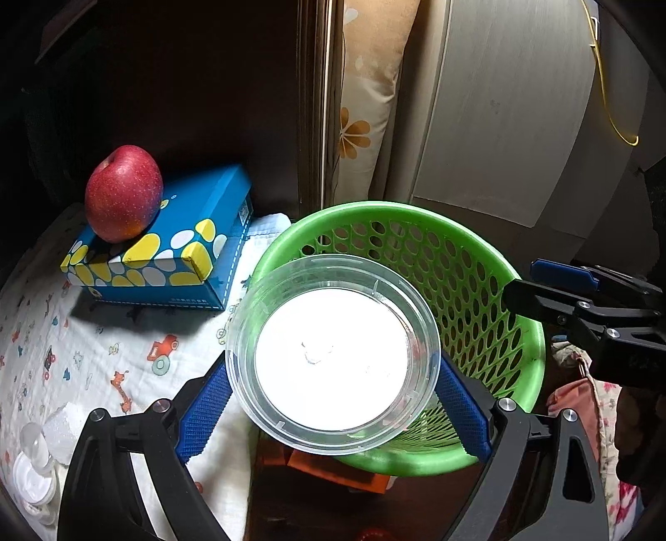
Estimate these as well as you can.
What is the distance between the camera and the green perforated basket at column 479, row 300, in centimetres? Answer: ~26.8 centimetres
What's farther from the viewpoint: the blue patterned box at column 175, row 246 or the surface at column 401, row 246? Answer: the surface at column 401, row 246
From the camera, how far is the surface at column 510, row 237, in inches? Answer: ~22.3 inches
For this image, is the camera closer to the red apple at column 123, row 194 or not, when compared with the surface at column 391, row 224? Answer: yes
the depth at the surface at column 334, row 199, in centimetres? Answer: ~69.1 centimetres
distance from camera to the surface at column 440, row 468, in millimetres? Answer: ~112 millimetres
